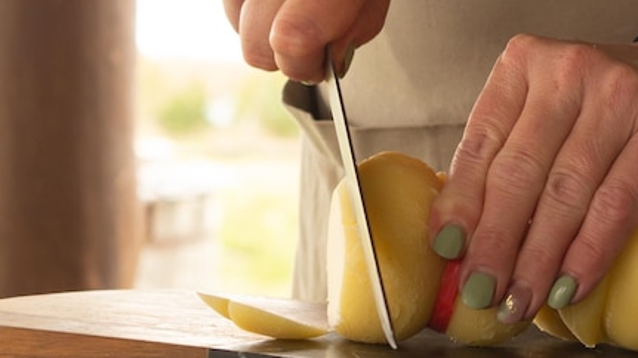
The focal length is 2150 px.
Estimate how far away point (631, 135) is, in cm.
89.6
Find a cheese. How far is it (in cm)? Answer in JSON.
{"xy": [393, 246], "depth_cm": 88.2}
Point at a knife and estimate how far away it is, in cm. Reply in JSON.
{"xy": [357, 201], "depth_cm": 86.9}
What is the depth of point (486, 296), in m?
0.866
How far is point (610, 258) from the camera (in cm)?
87.6
